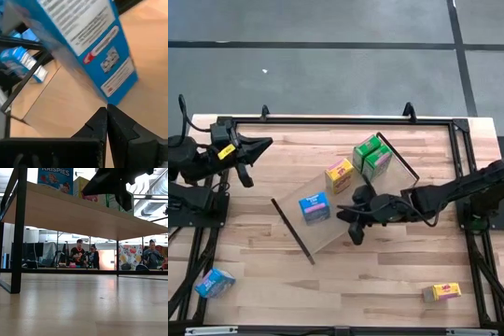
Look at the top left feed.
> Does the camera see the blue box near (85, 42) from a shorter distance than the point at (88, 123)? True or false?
False.
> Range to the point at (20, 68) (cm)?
45.7 cm.
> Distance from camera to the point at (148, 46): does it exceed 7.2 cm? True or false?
True.
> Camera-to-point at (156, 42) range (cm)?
17.2 cm.
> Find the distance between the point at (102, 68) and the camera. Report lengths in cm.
12.0 cm.
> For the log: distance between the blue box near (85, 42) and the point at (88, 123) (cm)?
5.5 cm.
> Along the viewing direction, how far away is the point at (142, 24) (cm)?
20.2 cm.
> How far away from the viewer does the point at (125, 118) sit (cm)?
7.9 cm.
